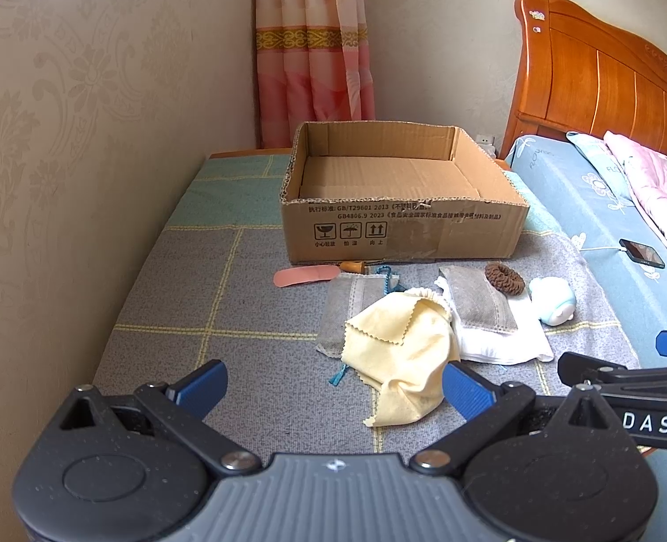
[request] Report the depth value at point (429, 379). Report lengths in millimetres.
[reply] around 211 millimetres
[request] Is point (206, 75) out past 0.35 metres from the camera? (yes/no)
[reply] yes
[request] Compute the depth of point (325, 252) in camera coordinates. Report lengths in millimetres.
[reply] around 330 millimetres
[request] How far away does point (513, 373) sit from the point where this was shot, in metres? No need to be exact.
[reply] around 0.25 metres
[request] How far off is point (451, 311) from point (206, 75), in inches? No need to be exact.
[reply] around 22 inches
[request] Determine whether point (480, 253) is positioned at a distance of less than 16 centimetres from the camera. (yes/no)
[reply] no
